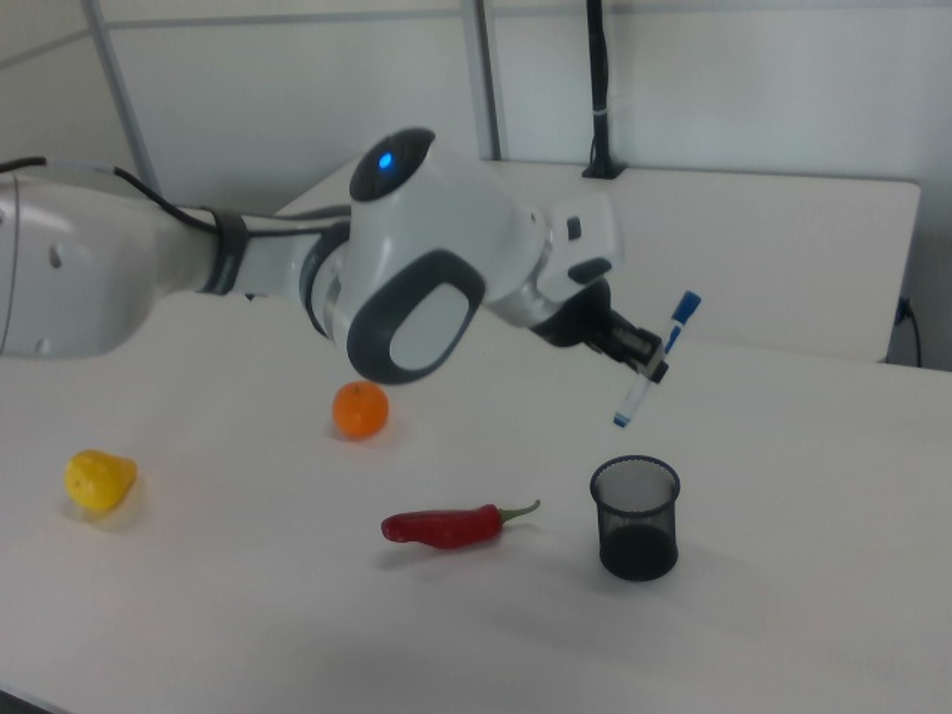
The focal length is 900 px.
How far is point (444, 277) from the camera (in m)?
0.630
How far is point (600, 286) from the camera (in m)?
0.742
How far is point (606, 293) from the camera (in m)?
0.747
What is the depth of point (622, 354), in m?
0.798
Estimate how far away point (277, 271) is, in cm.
70.6
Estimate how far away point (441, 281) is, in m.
0.628
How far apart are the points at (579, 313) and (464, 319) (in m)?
0.121
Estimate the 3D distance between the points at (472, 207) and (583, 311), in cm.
15.2
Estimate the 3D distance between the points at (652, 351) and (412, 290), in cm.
23.4
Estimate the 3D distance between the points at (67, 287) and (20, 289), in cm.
2.4
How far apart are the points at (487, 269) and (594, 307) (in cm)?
11.7
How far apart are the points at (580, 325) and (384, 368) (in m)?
0.178
